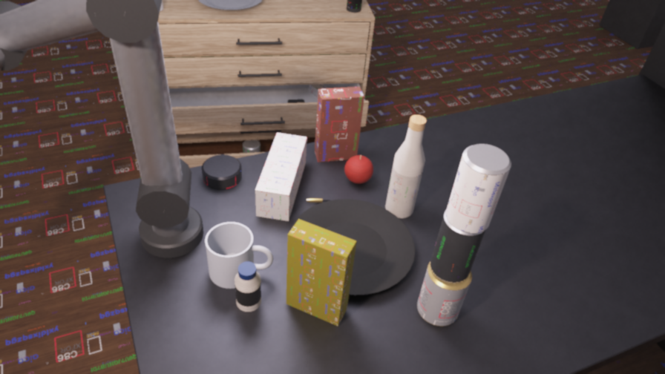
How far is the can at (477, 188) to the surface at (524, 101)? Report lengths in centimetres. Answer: 89 centimetres
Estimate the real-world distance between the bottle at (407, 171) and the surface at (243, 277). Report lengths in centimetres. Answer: 38 centimetres
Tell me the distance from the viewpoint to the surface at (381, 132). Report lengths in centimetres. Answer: 138 centimetres
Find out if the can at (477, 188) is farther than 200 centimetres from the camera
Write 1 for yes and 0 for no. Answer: 0
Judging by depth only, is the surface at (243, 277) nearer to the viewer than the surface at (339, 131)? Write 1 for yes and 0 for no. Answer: 1
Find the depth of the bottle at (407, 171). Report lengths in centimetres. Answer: 108 centimetres
